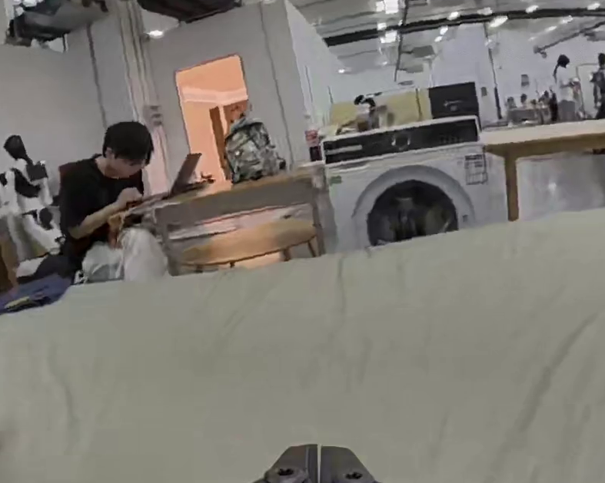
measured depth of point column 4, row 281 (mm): 4362
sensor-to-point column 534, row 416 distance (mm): 382
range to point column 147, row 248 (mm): 1885
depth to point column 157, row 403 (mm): 564
